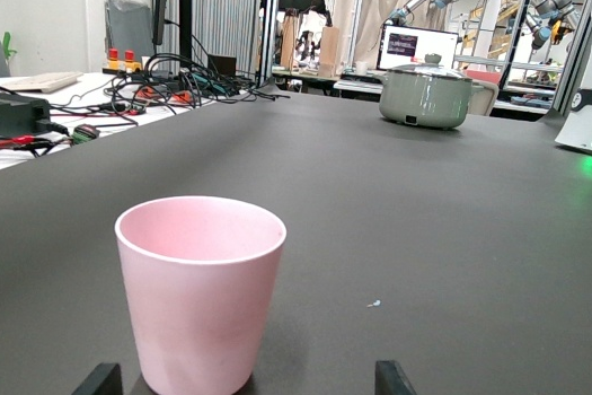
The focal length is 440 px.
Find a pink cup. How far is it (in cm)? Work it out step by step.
Position in the image: (183, 325)
Opposite edges: (127, 300), (270, 300)
Apparent span = 270 - 127 = 143 px
Actual span ≈ 6.1 cm
Distance from the camera = focal length × actual span / apparent span = 440 × 6.1 / 143 = 18.8 cm
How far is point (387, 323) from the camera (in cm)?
28.2
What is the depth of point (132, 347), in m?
0.236
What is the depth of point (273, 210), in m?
0.459
